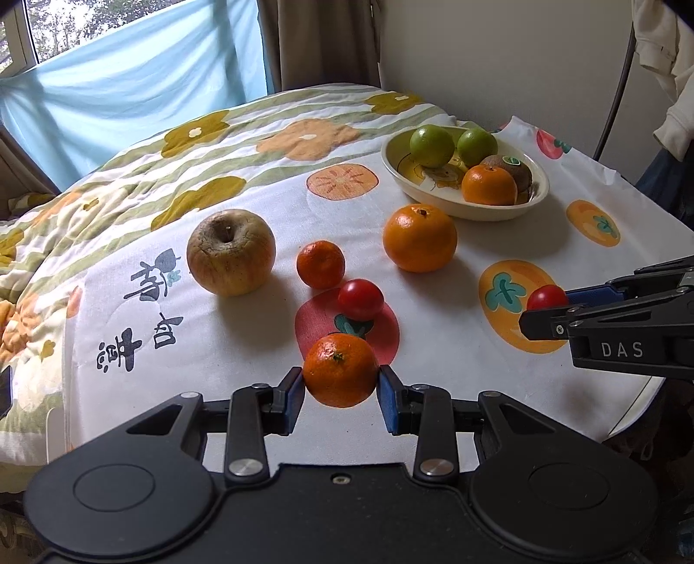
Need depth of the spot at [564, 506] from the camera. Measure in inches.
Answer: I'd estimate 1.6 in.
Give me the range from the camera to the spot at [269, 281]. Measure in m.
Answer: Estimated at 0.275 m.
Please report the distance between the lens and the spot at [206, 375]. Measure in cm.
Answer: I'd estimate 22.3 cm.
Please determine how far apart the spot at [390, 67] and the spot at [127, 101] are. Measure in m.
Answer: I'd say 1.221 m.
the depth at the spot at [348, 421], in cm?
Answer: Maybe 19.8 cm.
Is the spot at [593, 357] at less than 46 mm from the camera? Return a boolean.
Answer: false
